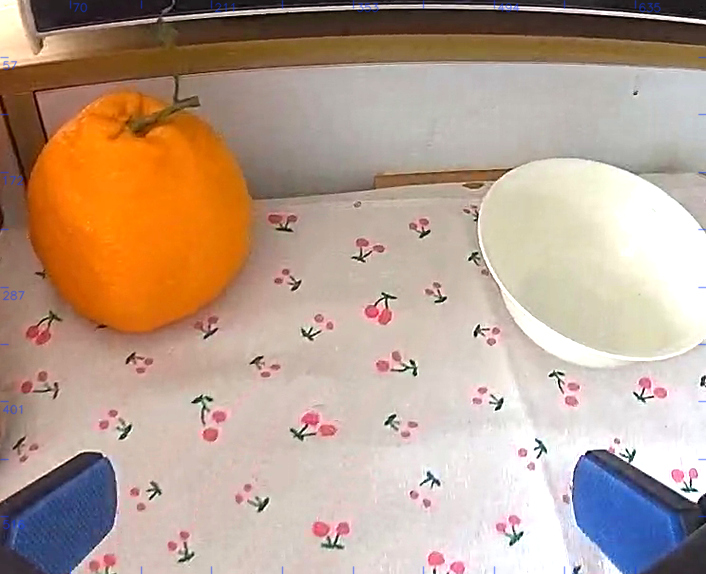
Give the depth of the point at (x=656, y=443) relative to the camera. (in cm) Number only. 27.9
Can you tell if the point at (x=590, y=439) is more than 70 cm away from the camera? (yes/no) no
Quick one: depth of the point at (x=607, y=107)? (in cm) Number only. 37.1
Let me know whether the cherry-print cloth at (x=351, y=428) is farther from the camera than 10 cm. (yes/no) yes
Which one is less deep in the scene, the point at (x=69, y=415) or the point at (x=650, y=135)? point at (x=69, y=415)
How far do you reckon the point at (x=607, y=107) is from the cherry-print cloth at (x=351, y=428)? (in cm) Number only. 23.3
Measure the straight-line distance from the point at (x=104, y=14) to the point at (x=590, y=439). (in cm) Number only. 25.5
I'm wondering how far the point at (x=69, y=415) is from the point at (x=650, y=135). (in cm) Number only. 34.8
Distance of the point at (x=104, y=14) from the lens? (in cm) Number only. 23.8
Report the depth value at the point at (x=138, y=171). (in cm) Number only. 24.4
